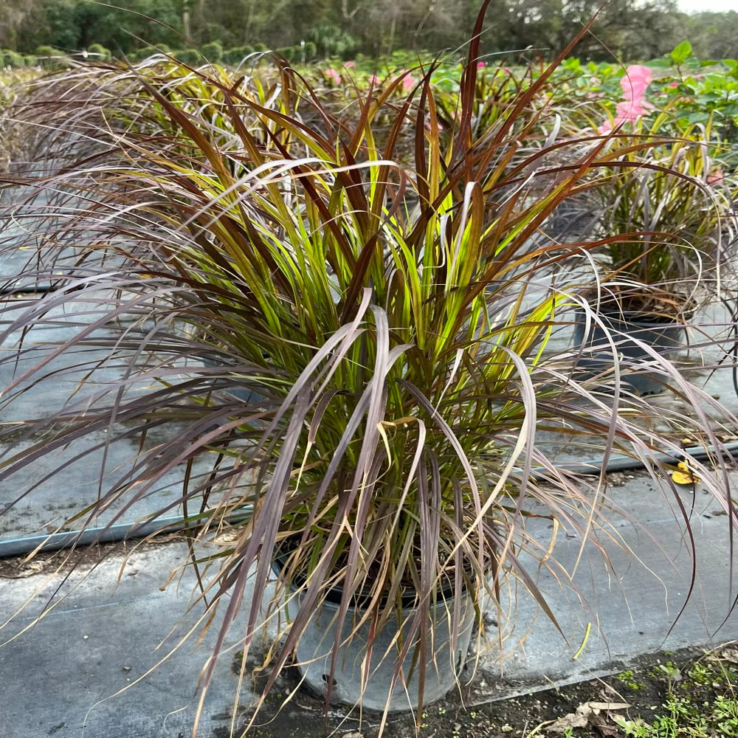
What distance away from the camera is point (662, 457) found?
1.82 metres

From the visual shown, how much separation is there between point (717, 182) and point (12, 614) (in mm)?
2250

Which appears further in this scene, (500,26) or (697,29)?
(500,26)

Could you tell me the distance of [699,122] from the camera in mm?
2947

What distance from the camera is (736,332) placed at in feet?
4.06

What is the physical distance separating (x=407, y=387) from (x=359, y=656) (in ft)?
1.40

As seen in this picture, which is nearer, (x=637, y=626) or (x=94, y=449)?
(x=94, y=449)

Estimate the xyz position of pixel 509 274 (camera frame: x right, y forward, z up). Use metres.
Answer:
(0.43, 2.09, 0.29)

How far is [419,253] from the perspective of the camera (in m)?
0.92

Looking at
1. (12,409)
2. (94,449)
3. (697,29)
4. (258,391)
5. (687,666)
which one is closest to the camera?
(94,449)

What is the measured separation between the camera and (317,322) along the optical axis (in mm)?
907

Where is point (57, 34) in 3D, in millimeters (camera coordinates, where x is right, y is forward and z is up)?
(-7889, 17125, 8488)

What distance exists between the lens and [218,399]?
110cm

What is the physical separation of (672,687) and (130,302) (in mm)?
1055

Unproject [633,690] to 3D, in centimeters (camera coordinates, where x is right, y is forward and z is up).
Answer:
(44, 112, -54)

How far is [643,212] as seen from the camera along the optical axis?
213 centimetres

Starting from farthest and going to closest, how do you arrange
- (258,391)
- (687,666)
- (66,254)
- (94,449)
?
(66,254) > (687,666) > (258,391) > (94,449)

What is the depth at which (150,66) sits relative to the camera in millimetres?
2295

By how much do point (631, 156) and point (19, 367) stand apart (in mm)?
2102

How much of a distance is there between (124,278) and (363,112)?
41cm

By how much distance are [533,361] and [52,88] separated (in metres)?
1.95

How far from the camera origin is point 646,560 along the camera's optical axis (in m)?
1.45

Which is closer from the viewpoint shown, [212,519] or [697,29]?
[212,519]
